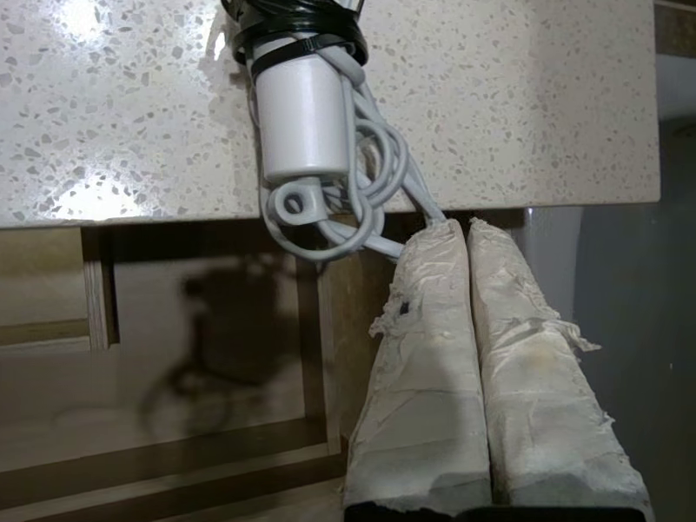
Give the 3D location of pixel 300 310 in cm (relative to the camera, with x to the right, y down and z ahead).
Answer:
(-6.9, 7.6, 86.7)

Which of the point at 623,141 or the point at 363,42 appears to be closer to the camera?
the point at 363,42

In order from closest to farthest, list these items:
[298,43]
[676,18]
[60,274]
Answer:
[298,43], [676,18], [60,274]

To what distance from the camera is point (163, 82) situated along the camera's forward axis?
0.854 ft

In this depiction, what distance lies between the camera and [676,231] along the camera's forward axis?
1.045 m

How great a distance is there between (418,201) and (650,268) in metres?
0.994

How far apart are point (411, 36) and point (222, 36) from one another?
98 millimetres

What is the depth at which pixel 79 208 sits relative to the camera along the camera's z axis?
25.0 centimetres

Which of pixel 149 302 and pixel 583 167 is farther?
pixel 149 302

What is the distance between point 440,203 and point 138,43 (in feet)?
0.533

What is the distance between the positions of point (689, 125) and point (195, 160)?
2.400 ft

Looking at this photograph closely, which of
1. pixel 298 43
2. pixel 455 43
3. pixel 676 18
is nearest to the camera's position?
pixel 298 43

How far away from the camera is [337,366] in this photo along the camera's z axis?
776mm

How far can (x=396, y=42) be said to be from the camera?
297 mm

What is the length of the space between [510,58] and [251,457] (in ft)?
2.064

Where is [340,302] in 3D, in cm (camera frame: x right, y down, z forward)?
(-0.8, 5.9, 79.2)

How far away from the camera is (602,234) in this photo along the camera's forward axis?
1.053m

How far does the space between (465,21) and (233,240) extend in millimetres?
595

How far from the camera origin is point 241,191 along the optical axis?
27.1 cm

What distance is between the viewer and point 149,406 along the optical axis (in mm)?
817

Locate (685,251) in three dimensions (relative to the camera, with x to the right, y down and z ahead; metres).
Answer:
(0.668, -0.020, 1.032)

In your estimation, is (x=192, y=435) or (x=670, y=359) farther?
(x=670, y=359)

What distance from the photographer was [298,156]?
9.28 inches
